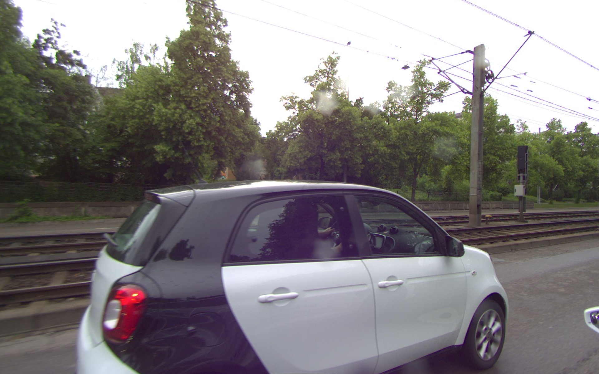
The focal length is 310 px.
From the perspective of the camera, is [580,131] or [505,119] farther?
[580,131]

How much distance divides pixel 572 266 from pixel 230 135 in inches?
690

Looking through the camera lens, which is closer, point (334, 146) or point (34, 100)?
point (34, 100)

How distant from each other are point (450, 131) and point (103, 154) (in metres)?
26.3

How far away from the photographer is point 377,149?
26.3m

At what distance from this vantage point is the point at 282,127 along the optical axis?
79.5 ft

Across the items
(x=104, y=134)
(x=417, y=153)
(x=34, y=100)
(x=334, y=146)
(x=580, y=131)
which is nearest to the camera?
(x=34, y=100)

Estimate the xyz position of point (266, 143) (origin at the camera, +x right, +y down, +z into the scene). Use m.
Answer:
(-2.95, -3.69, 25.87)

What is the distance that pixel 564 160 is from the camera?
40.3 meters

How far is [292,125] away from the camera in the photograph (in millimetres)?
23252

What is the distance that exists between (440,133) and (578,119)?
1416 inches

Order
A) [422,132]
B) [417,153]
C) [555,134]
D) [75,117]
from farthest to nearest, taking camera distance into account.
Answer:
1. [555,134]
2. [417,153]
3. [422,132]
4. [75,117]

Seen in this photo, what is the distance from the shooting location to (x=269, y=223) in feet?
9.94

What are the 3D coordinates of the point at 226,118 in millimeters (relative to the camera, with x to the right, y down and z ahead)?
(-4656, -4167, 18876)

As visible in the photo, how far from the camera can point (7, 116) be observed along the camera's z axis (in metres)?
13.5

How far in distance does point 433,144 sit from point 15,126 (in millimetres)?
26961

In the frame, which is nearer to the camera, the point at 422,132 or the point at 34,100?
the point at 34,100

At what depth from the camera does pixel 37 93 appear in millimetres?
16301

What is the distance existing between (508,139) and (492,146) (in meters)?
1.93

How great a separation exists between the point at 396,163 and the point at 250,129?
513 inches

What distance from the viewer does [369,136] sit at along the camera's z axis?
914 inches

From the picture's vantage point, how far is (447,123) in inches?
1070

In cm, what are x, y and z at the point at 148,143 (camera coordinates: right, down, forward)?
(-926, -265, 1859)
